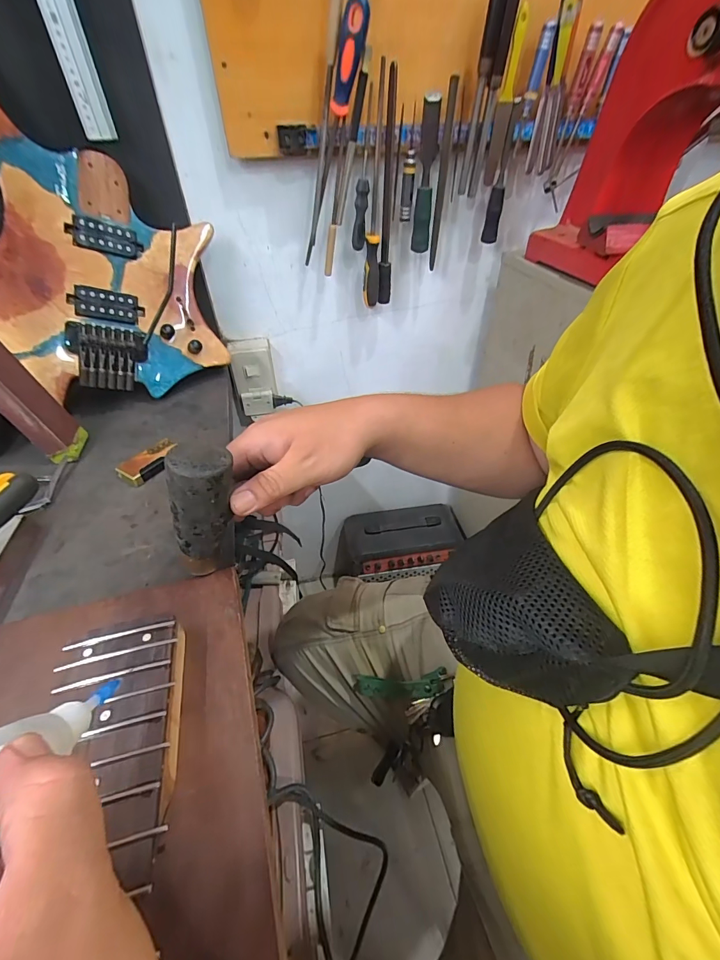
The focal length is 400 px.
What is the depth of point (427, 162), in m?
0.58
